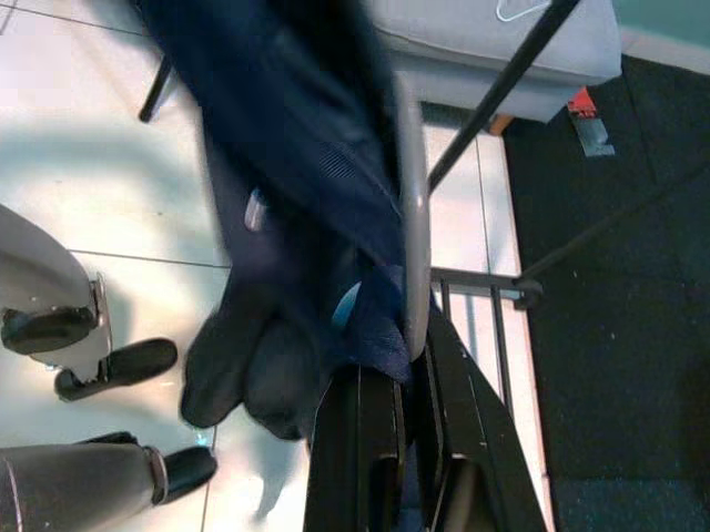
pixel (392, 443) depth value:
66 millimetres
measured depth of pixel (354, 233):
95 millimetres
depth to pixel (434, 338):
82 millimetres
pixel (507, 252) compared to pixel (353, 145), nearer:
pixel (353, 145)
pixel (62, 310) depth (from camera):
433 millimetres
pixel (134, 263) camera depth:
804 millimetres
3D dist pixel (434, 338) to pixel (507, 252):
928 millimetres
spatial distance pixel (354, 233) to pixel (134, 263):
810 millimetres
